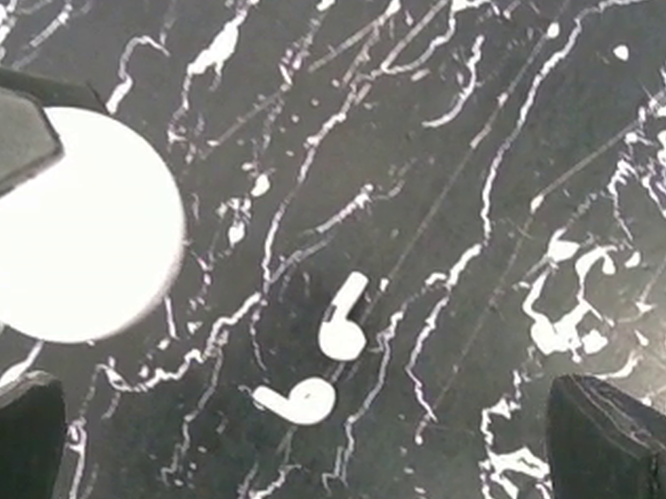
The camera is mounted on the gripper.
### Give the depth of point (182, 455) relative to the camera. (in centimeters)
Roughly 33.0 cm.

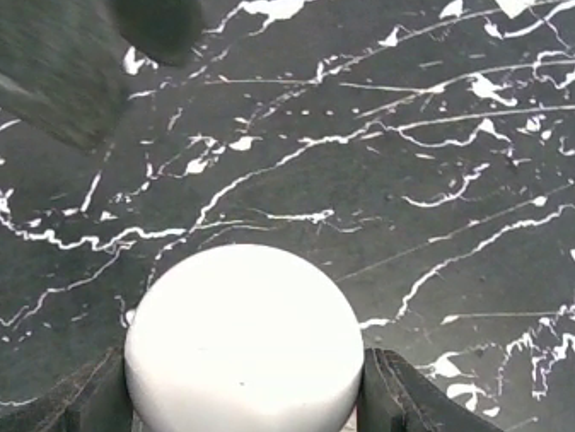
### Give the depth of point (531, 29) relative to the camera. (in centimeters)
Roughly 31.4 cm.

